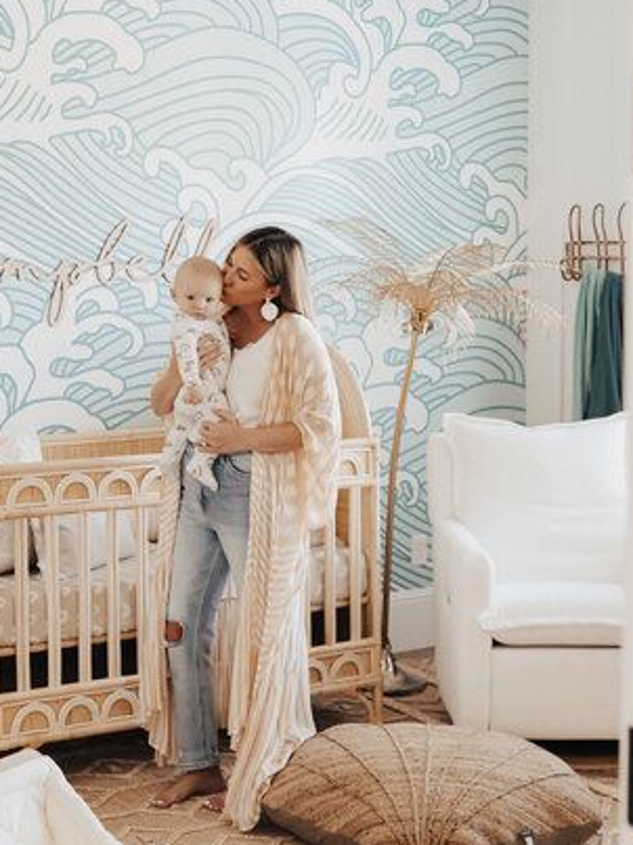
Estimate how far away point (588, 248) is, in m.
5.066
